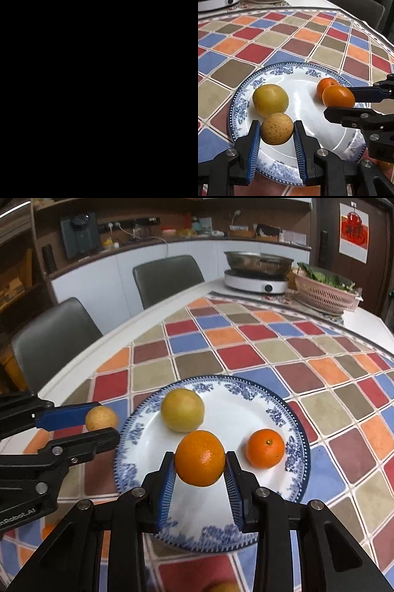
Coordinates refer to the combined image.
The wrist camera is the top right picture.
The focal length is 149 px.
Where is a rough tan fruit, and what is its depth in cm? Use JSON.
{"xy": [276, 128], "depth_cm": 10.2}
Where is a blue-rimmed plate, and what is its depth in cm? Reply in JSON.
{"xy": [242, 92], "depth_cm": 23.2}
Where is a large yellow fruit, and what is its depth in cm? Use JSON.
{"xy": [270, 100], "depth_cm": 18.7}
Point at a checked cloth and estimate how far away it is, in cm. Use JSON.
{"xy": [230, 48], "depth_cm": 34.0}
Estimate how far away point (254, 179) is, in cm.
15.5
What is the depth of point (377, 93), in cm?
13.1
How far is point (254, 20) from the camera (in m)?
0.461
